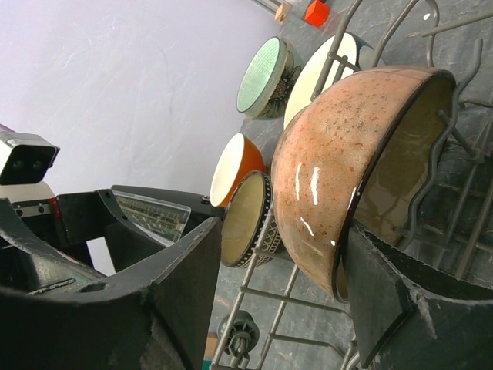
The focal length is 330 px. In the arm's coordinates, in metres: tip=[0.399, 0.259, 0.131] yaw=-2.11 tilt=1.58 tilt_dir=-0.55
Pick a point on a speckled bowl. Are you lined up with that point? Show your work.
Speckled bowl: pixel (350, 162)
Spot straight below the gripper: (286, 225)
Gap right in the image ≈ 0.044 m
Gap up in the image ≈ 0.005 m
Image right, in the arm's axes = (cos(yaw), sin(yaw)) = (cos(-2.11), sin(-2.11)) = (-0.513, -0.858)
Image up, in the arm's axes = (-sin(yaw), cos(yaw)) = (0.858, -0.513)
Move = gap right × image right + gap up × image up = 0.044 × (-0.513, -0.858) + 0.005 × (0.858, -0.513) = (-0.018, -0.040) m
New position = tip + move = (0.399, 0.259) + (-0.018, -0.040) = (0.381, 0.219) m
Length of the move = √((-0.018)² + (-0.040)²) = 0.044 m
Lined up (within 0.02 m)? 0.044 ≥ 0.02, so no
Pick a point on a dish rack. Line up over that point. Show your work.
Dish rack: pixel (486, 148)
Spot straight below the gripper: (286, 225)
Gap right in the image ≈ 0.057 m
Gap up in the image ≈ 0.069 m
Image right, in the arm's axes = (cos(yaw), sin(yaw)) = (cos(-2.11), sin(-2.11)) = (-0.513, -0.858)
Image up, in the arm's axes = (-sin(yaw), cos(yaw)) = (0.858, -0.513)
Move = gap right × image right + gap up × image up = 0.057 × (-0.513, -0.858) + 0.069 × (0.858, -0.513) = (0.030, -0.084) m
New position = tip + move = (0.399, 0.259) + (0.030, -0.084) = (0.429, 0.175) m
Length of the move = √(0.030² + (-0.084)²) = 0.089 m
Lined up already (within 0.02 m)? 0.089 ≥ 0.02, so no
